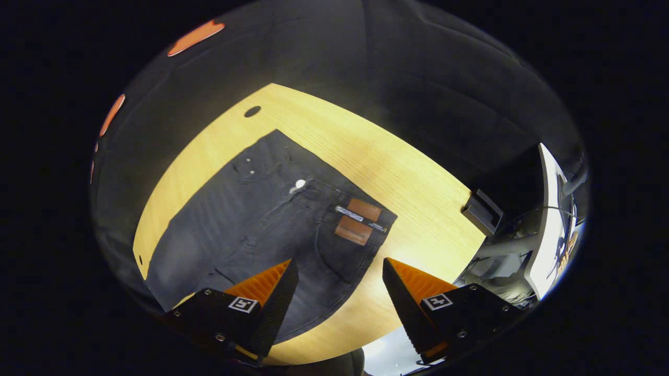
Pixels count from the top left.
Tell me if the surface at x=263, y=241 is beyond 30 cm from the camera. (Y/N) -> N.
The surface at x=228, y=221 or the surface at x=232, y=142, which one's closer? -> Should be the surface at x=228, y=221.
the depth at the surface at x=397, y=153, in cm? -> It's roughly 28 cm from the lens.
